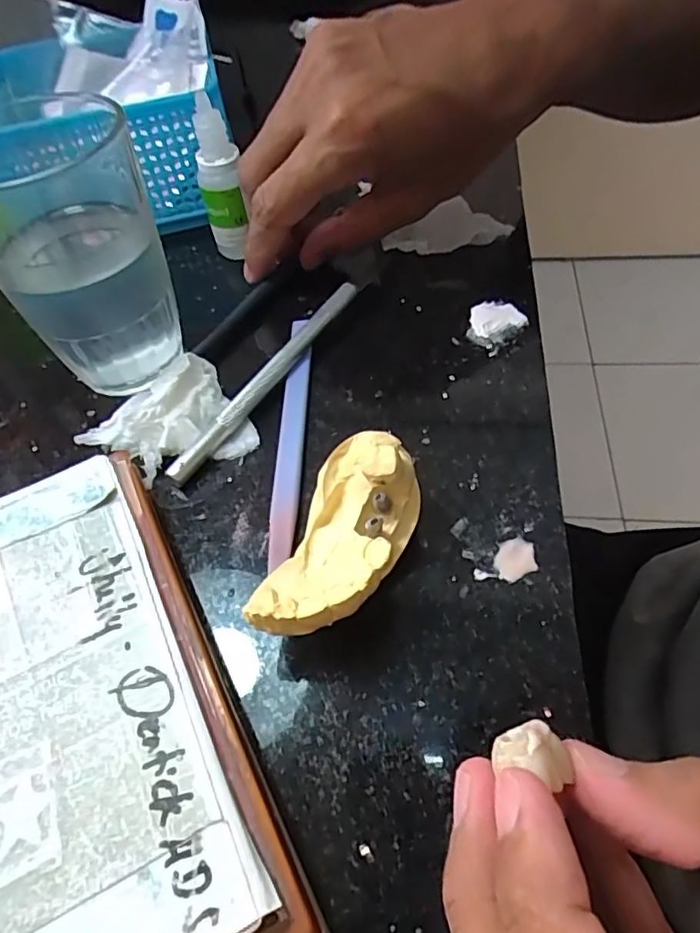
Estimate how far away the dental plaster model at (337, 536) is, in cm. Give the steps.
Edge pixels: (394, 435), (282, 636)
Real size: about 6.8 cm
Apparent size = sqrt((394 - 282)^2 + (636 - 435)^2) = 230 px
Focal length: about 590 px
Depth = focal length * real size / apparent size = 590 * 6.8 / 230 = 17.4 cm
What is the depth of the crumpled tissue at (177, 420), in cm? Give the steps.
Edge pixels: (76, 445), (194, 354)
Real size: about 5.5 cm
Apparent size = sqrt((194 - 76)^2 + (445 - 354)^2) = 149 px
Depth = focal length * real size / apparent size = 590 * 5.5 / 149 = 21.8 cm
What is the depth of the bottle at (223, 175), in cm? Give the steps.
Edge pixels: (205, 91), (227, 259)
Real size: about 7.9 cm
Apparent size = sqrt((227 - 205)^2 + (259 - 91)^2) = 169 px
Depth = focal length * real size / apparent size = 590 * 7.9 / 169 = 27.6 cm
